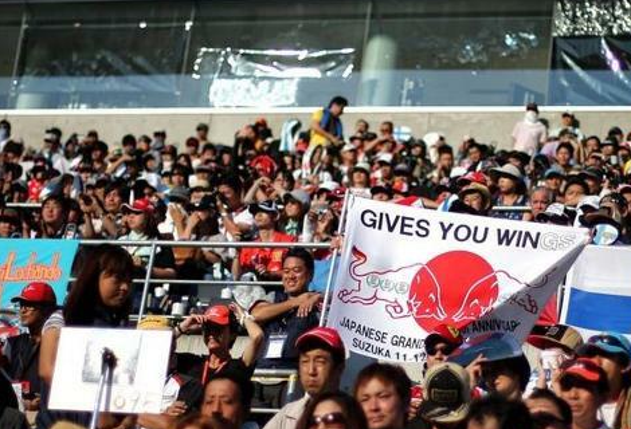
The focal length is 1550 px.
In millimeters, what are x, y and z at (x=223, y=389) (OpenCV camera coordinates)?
(-458, 873, 7711)

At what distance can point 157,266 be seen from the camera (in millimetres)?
13150

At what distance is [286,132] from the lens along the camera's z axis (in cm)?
2258

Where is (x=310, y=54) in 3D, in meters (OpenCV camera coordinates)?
(-0.07, -2.59, 25.10)

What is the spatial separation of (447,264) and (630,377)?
2.38m

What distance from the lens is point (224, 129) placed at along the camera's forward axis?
24530 millimetres

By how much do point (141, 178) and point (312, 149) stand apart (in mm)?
2645

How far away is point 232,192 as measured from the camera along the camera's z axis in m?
16.0

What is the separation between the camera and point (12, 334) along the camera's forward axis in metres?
11.1

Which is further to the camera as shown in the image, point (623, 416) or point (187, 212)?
point (187, 212)

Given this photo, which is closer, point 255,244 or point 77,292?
point 77,292

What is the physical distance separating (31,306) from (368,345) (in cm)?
248

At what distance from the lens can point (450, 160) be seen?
59.8ft

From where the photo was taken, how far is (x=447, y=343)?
31.7 ft

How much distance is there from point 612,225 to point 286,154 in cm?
915

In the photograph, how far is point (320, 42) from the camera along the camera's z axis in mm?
25287

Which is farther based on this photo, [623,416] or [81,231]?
[81,231]

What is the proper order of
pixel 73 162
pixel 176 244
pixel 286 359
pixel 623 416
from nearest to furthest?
pixel 623 416
pixel 286 359
pixel 176 244
pixel 73 162

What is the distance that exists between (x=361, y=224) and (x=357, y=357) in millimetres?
1037

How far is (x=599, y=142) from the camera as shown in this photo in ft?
60.6

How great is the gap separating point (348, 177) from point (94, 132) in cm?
677

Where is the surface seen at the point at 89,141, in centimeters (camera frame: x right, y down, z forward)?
(-315, -102, 2182)

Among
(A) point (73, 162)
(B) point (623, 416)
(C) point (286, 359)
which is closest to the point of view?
(B) point (623, 416)
